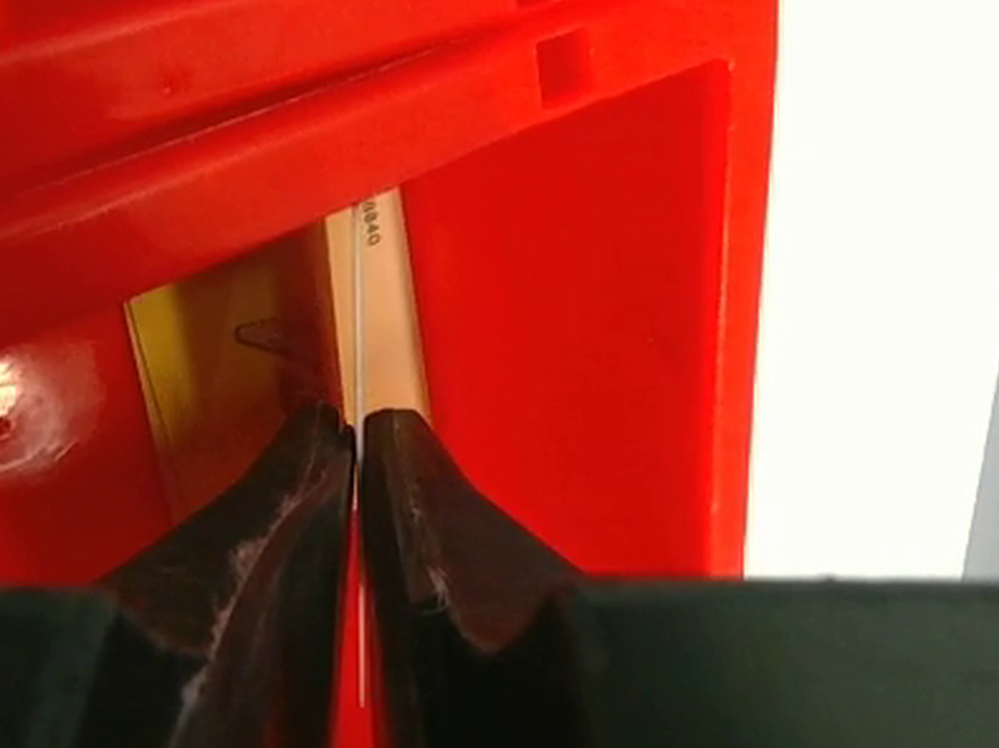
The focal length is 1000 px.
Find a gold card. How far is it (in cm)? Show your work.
Location: (380, 291)
Endpoints: (150, 411), (411, 301)
Apparent size = √((411 − 150)² + (411 − 301)²) = 283 px
Physical size ≈ 5.2 cm
Depth = focal length × physical size / apparent size = 1000 × 5.2 / 283 = 18.4 cm
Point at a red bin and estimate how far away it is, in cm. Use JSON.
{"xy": [633, 253], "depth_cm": 13.6}
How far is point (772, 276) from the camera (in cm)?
27.6
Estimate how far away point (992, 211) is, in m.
0.339
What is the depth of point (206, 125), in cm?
8.4
